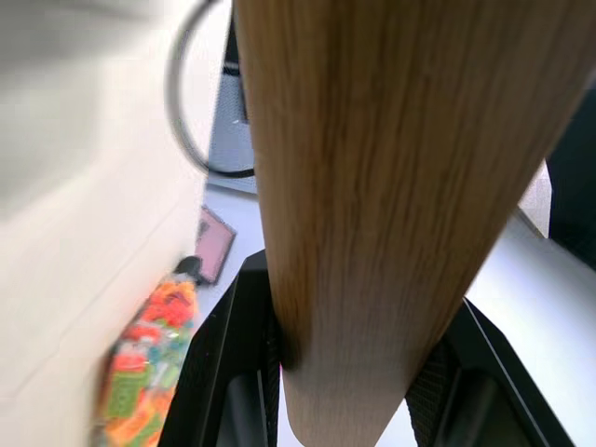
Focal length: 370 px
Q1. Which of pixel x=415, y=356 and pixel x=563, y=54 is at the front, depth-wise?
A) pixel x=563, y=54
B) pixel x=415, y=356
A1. A)

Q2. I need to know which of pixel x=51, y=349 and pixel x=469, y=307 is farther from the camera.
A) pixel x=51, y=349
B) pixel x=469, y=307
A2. A)

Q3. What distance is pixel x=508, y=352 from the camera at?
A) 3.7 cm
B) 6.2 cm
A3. B)

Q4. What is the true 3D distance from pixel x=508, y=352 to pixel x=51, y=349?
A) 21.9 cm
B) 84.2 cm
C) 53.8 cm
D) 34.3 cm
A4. D)

